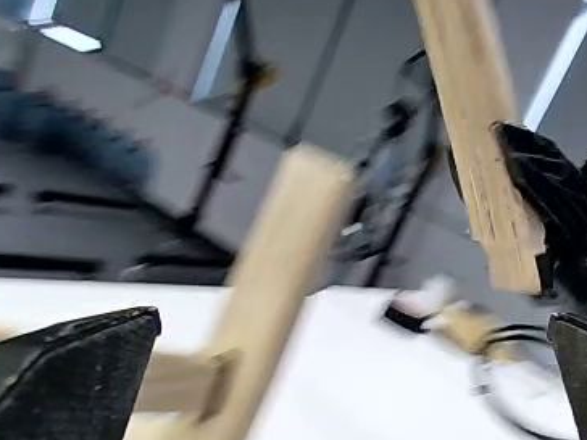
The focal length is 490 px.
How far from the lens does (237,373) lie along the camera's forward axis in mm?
205

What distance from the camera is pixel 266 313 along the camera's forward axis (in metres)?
0.207

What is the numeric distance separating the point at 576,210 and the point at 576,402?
187 millimetres

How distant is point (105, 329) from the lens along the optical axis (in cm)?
8.3

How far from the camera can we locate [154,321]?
0.314 ft

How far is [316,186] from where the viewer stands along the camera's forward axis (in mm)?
215

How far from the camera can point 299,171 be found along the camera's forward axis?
0.742 ft

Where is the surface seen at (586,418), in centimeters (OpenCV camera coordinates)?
(4.9, 3.3, 7.3)

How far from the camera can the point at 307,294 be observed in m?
0.206

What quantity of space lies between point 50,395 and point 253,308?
146 millimetres

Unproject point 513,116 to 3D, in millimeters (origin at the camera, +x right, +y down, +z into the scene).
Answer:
(113, -54, 247)

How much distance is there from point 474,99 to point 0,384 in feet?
0.811

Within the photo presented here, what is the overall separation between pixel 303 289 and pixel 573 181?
0.494 feet

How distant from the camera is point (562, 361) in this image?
3.25 inches

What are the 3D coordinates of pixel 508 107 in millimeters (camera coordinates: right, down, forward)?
(111, -59, 249)

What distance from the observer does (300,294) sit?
20.5 cm
